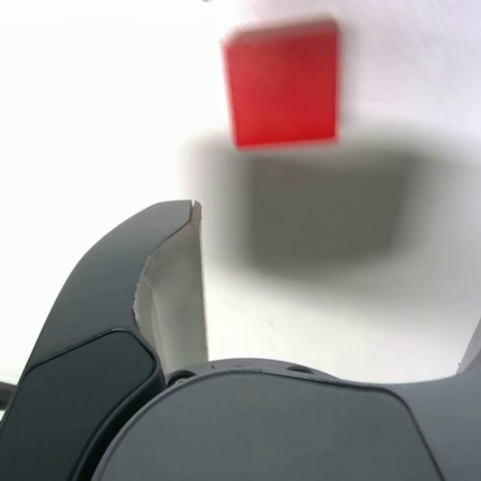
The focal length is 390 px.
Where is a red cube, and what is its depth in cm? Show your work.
Position in the image: (282, 82)
Edges: (227, 89), (337, 79)
Size in the image = sqrt((337 - 227)^2 + (89 - 79)^2) = 110 px
True size ≈ 3.9 cm
Distance from the camera = focal length * true size / size in the image = 390 * 3.9 / 110 = 13.8 cm
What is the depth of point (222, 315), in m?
0.270
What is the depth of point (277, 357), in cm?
28.2
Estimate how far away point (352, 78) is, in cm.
17.1
